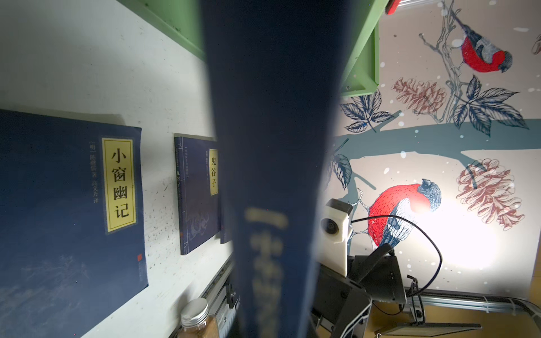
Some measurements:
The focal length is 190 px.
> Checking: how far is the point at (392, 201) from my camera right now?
71.5 centimetres.
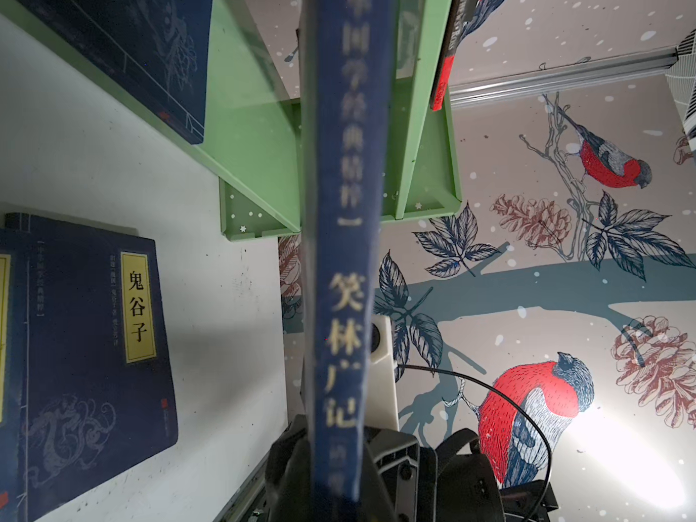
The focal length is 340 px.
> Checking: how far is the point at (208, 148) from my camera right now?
23.6 centimetres.
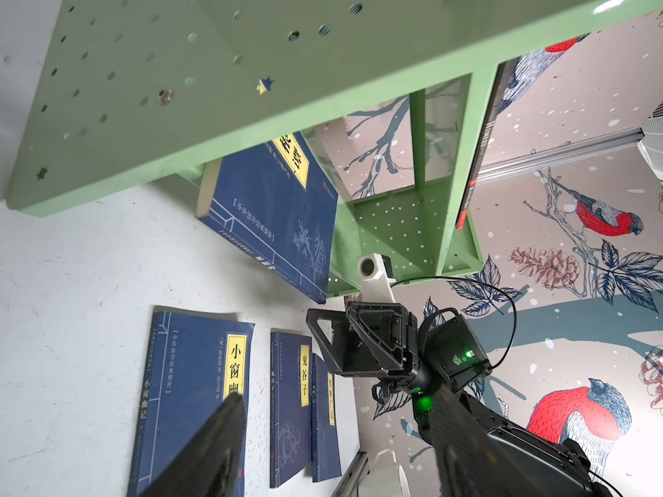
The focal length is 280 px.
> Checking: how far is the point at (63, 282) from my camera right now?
19.4 centimetres.
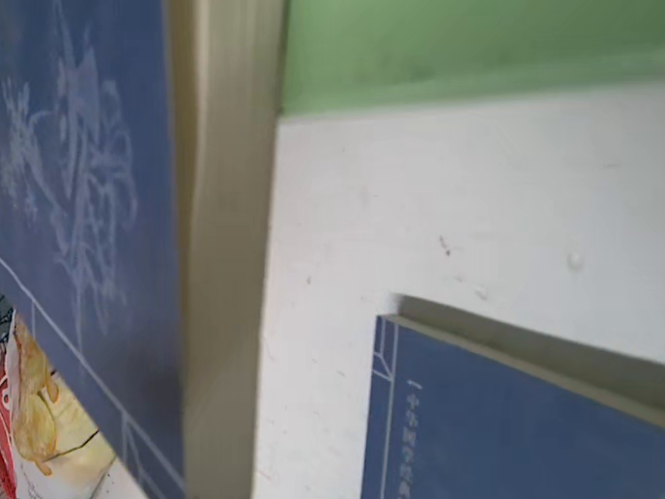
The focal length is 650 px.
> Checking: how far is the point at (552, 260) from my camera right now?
20.1 centimetres.
